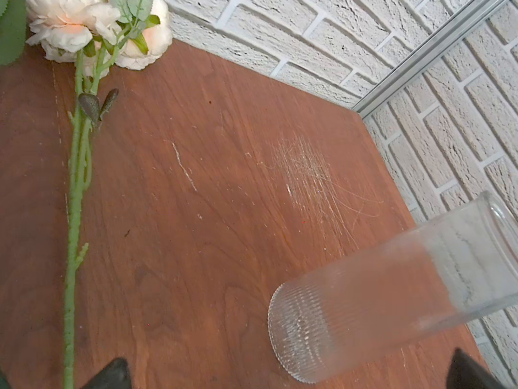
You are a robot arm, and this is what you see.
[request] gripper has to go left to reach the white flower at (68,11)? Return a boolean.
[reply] true
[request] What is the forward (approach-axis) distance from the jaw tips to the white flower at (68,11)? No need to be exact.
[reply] About 9 inches.
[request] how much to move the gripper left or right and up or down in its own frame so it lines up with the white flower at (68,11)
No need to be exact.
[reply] 7 inches to the left; 3 inches up.
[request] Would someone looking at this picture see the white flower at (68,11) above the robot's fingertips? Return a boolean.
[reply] True.
